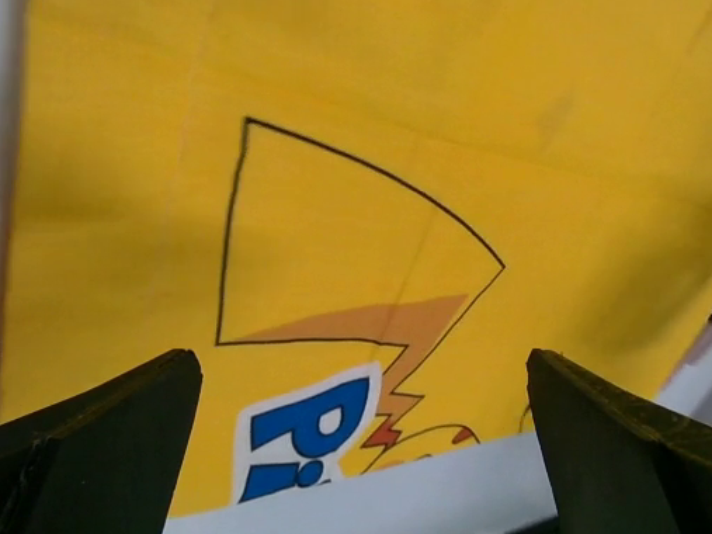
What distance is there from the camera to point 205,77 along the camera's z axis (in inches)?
6.50

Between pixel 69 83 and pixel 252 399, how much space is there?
0.151 meters

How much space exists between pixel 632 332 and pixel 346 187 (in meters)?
0.347

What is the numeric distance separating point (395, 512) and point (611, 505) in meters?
0.337

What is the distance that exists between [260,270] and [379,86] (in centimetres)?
8.1

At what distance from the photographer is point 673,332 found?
1.657 feet

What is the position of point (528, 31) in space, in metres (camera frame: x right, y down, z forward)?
(0.069, -0.093, 0.219)

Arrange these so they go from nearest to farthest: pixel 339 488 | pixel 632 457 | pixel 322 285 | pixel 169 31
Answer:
1. pixel 632 457
2. pixel 169 31
3. pixel 322 285
4. pixel 339 488

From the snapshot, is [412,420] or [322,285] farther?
[412,420]

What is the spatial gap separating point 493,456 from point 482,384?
0.378ft

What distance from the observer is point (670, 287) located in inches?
17.35

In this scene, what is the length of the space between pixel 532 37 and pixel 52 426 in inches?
8.43

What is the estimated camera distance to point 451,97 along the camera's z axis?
216 mm

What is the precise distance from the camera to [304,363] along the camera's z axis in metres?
0.256

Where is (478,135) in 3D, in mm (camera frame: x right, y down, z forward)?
(52, -56, 235)

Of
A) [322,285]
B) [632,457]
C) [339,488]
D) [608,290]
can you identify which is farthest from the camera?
[608,290]

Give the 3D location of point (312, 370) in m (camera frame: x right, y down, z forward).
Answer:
(-0.021, 0.049, 0.261)

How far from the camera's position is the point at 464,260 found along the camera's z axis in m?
0.276

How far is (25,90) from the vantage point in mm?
145

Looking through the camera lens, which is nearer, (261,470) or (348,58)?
(348,58)

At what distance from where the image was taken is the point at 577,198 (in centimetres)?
30.0

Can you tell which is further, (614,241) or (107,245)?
(614,241)

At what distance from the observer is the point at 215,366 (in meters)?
0.228
